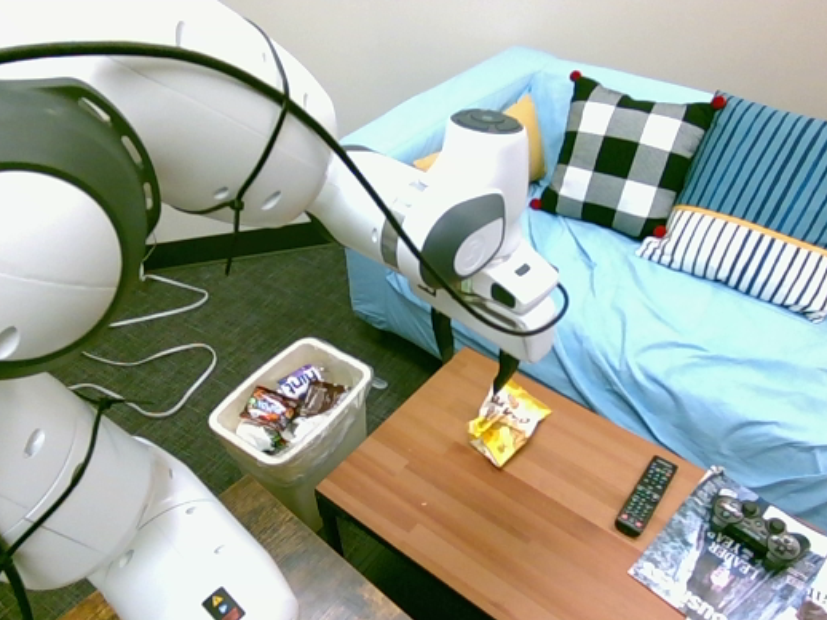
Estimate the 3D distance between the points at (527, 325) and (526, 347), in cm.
3.8
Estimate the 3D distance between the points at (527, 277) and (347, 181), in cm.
20.9
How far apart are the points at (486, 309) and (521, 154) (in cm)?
18.5
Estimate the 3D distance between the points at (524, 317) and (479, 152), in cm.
17.9
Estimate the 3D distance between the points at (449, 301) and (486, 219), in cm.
20.4
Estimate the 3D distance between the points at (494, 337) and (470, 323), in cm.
3.7
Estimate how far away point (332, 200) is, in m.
0.58
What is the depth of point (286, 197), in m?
0.37
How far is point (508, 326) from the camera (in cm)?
69.5
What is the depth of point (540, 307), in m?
0.67
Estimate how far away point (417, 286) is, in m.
0.78
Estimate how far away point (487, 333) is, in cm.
72.8
